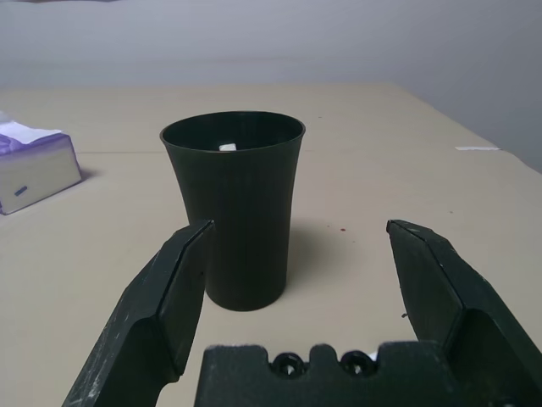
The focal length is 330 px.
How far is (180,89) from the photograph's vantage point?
97.7 cm

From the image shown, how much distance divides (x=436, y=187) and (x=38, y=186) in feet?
1.45

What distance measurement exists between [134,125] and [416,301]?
2.109ft

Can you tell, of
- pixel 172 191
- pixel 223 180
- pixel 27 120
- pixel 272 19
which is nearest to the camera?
pixel 223 180

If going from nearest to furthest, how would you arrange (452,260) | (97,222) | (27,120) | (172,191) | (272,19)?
(452,260) < (97,222) < (172,191) < (27,120) < (272,19)

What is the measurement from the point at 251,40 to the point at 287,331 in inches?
42.28

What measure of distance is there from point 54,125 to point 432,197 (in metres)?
0.69

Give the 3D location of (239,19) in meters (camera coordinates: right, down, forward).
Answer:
(-0.091, -0.580, 1.064)

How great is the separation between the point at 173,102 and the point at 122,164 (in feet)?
1.33

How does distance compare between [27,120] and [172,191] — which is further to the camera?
[27,120]

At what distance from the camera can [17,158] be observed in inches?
13.49

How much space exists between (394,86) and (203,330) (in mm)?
908

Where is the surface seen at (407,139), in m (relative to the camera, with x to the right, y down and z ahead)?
(0.220, -0.097, 0.523)

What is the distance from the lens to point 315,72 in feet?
3.66

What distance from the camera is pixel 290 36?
107.2cm

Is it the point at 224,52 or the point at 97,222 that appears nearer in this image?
the point at 97,222

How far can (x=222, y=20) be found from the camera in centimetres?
107.1

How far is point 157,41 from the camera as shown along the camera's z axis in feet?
3.69

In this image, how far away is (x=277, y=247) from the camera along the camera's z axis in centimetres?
20.7

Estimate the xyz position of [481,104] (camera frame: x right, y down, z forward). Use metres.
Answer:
(0.760, -0.343, 1.178)

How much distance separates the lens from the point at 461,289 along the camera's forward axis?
0.265 ft

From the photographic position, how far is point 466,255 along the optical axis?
0.862 ft

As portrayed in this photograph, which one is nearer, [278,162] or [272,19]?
[278,162]
